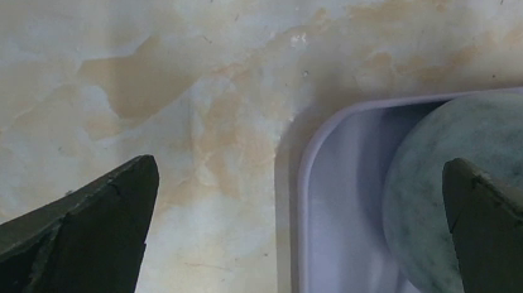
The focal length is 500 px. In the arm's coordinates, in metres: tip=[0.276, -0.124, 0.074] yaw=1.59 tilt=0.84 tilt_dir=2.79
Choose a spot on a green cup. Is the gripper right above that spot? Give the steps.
Green cup: at (505, 138)
Where the gripper would land: (246, 139)
Offset right in the image ≈ 0.076 m
Offset up in the image ≈ 0.006 m
Image right, in the arm's axes = (cos(yaw), sin(yaw)) = (cos(1.59), sin(1.59)) = (-0.019, 1.000)
Image up, in the arm's axes = (-sin(yaw), cos(yaw)) = (-1.000, -0.019)
Move = offset right · image right + offset up · image up = 0.076 · (-0.019, 1.000) + 0.006 · (-1.000, -0.019) = (-0.007, 0.076) m
Goal = tip + move = (0.276, -0.124) + (-0.007, 0.076) = (0.269, -0.048) m
Length of the move = √((-0.007)² + 0.076²) = 0.076 m
Lined up (within 0.02 m)? 0.076 ≥ 0.02, so no
